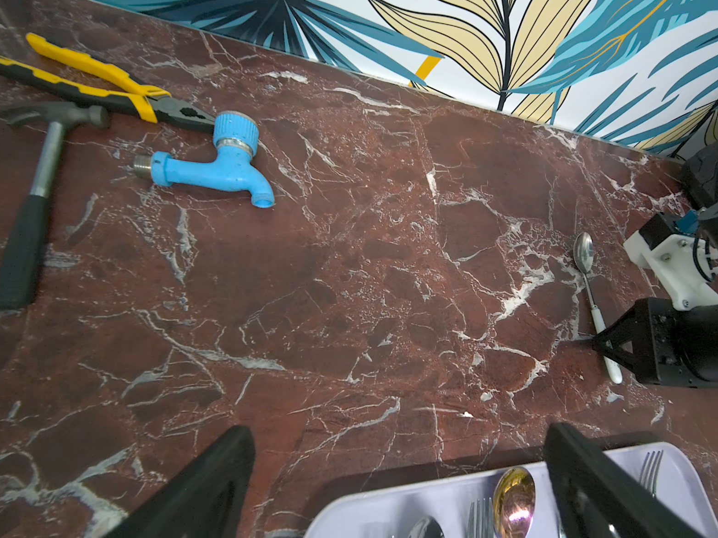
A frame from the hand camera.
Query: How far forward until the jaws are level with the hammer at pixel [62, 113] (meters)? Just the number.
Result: 0.223
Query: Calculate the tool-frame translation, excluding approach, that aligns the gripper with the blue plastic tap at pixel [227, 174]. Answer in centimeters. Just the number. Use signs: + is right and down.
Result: [-15.4, -2.9]
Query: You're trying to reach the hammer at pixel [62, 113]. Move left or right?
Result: left
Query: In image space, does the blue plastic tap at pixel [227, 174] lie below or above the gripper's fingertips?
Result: above
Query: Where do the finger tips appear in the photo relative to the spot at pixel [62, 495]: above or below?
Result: above
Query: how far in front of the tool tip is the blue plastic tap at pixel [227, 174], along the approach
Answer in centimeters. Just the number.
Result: 21.6
